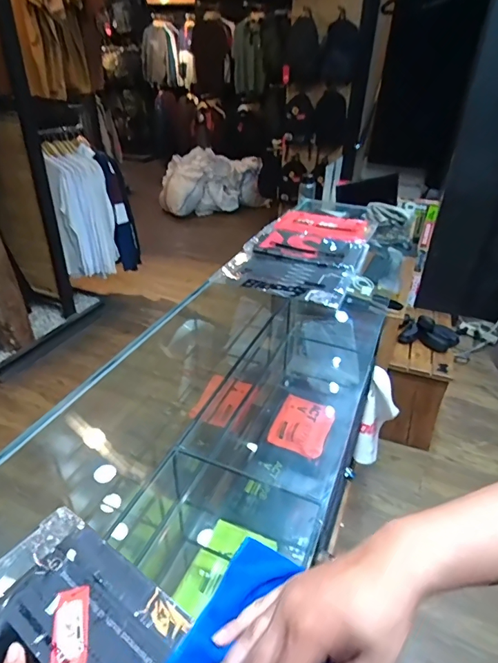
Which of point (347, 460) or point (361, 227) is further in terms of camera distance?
point (347, 460)

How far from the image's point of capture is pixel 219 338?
2429 millimetres

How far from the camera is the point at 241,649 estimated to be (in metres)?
0.340

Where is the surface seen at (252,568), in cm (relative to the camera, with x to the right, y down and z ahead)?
(0.4, 22.9, 40.8)

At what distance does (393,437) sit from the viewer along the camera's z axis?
2.368 m

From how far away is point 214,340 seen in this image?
243.2 centimetres

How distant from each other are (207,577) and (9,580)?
905 mm

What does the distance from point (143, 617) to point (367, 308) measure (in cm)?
156.7

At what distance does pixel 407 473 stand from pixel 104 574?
1.996 m

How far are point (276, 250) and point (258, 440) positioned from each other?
1132mm

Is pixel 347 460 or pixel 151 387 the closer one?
pixel 347 460

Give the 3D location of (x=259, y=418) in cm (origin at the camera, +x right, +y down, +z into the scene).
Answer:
(4.7, 41.3, 199.7)

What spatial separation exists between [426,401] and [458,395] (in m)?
0.677

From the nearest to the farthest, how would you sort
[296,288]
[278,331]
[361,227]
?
[296,288], [361,227], [278,331]

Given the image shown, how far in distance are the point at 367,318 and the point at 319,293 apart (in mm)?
924

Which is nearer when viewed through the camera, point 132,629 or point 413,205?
point 132,629

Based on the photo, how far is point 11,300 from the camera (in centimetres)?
260.0

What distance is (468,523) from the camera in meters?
0.370

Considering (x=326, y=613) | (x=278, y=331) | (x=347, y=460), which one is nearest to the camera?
(x=326, y=613)

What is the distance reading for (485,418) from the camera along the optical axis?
2.500 m

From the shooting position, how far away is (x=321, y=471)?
5.460 ft

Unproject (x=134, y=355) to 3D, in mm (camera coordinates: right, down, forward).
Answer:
(-720, 155, 2663)

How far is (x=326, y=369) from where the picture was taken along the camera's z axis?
189.2 centimetres
